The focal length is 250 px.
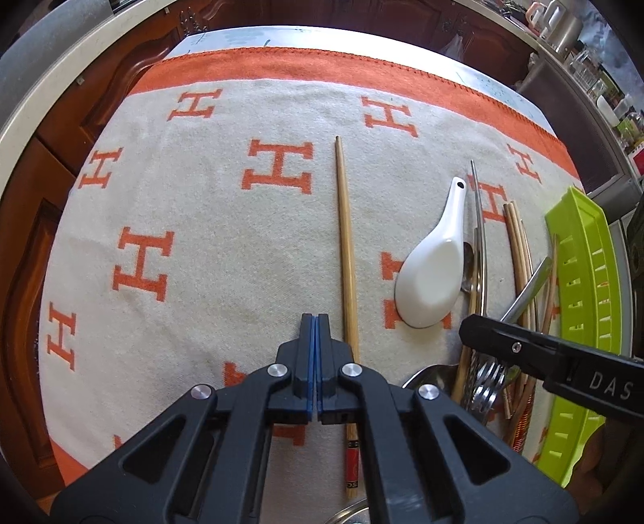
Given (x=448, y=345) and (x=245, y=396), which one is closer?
(x=245, y=396)

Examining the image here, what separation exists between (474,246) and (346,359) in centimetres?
12.7

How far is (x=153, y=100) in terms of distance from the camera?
7.09 inches

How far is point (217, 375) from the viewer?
0.117 metres

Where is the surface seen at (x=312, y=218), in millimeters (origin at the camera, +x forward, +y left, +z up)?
(149, 2, 21)

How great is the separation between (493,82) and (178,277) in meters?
0.511

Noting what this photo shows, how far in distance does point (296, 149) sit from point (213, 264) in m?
0.096

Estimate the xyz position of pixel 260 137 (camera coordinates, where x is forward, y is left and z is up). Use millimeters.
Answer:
(166, 41, 85)

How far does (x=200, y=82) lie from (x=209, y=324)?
0.232 metres

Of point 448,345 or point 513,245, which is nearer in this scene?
point 448,345

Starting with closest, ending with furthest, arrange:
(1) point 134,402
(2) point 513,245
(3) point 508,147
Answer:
(1) point 134,402
(2) point 513,245
(3) point 508,147

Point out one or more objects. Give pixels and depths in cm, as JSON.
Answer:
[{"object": "wooden chopstick", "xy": [345, 241], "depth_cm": 14.2}]

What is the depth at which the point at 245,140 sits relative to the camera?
165 millimetres

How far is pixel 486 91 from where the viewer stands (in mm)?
240

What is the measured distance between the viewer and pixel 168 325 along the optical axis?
12.2 cm

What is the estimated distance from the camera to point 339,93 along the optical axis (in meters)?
0.189

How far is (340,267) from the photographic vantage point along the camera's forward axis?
0.141m

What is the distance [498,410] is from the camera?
0.377 feet
